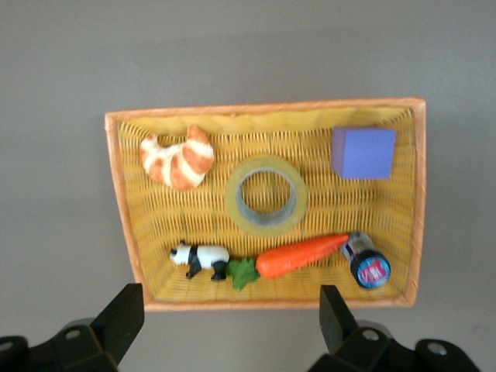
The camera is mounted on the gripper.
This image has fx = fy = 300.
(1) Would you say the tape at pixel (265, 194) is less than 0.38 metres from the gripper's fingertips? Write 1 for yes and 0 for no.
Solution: 1
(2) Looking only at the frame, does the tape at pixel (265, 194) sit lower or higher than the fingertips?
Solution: higher
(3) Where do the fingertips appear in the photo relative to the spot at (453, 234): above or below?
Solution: below
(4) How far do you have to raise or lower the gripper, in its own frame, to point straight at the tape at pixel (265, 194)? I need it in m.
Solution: up by 0.029
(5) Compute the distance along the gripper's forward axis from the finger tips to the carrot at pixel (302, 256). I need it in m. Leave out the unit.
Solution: 0.273
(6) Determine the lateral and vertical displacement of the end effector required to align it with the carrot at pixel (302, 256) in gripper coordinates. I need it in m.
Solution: right by 0.086 and down by 0.061
